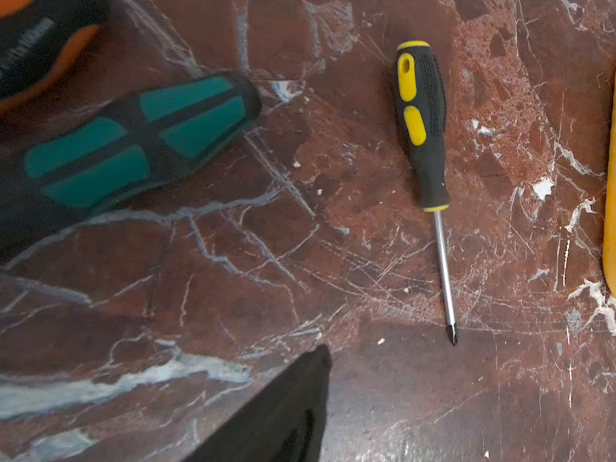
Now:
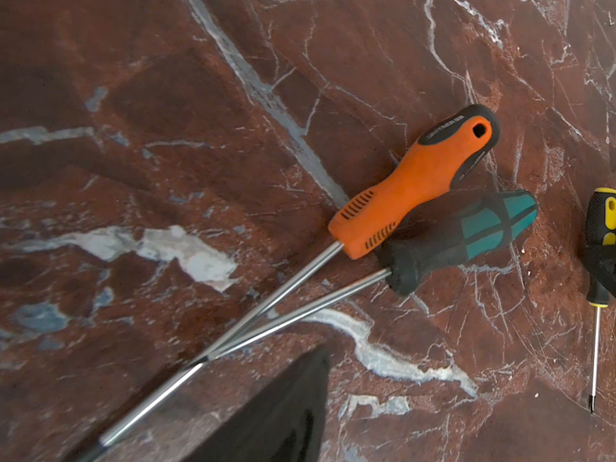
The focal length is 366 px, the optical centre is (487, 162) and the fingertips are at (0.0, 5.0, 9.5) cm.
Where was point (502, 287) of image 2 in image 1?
[263, 224]
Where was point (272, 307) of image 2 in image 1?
out of view
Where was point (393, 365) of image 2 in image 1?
[26, 396]
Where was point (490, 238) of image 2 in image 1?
[112, 164]
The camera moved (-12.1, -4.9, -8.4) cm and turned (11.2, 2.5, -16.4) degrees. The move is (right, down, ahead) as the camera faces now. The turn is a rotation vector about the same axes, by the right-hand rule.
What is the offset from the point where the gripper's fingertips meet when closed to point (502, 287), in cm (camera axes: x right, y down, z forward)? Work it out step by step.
Match in image 1: (263, 224)
Lens distortion: small
Corrected for the turn = (263, 224) rotated by (-11.2, -2.5, 16.4) degrees = (212, 229)
Disparity in x = 212 - 502 = -290 px
Pixels from centre = 212 - 487 = -275 px
Depth = (focal length * move right - pixels from centre * move ahead) / disparity = (366 * (-12.1) - (-275) * (-8.4)) / (-290) = (-4428.6 - 2310) / (-290) = -6738.6 / (-290) = 23.2 cm
Right of the camera ≈ 1.0 cm
Down from the camera ≈ 7.4 cm
From the fingertips = (right, down, depth) - fingertips = (1.0, 7.4, 23.2) - (0.0, 5.0, 9.5) = (1.0, 2.4, 13.7) cm
Would the fingertips close on that exact spot? no
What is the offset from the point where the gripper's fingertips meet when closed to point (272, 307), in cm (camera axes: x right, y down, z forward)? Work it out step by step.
Match in image 1: out of view, so can't triangulate
Depth by eye ≈ 14.2 cm
Right of the camera ≈ -8.3 cm
Down from the camera ≈ 5.3 cm
From the fingertips = (right, down, depth) - fingertips = (-8.3, 5.3, 14.2) - (0.0, 5.0, 9.5) = (-8.3, 0.3, 4.7) cm
Would the fingertips close on that exact spot? no
